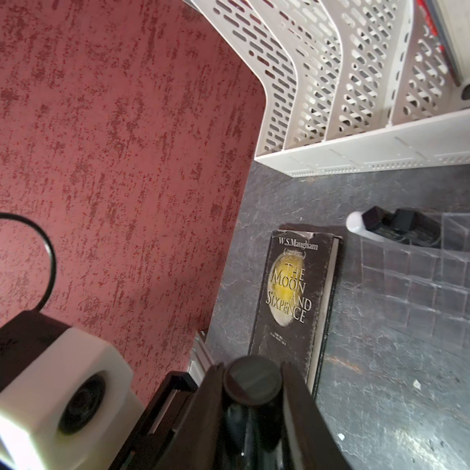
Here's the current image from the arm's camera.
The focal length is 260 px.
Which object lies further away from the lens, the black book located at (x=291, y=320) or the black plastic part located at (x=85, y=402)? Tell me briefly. The black book, I'd say.
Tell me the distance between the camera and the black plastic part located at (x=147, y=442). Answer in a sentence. The black plastic part located at (x=147, y=442) sits about 131 millimetres away.
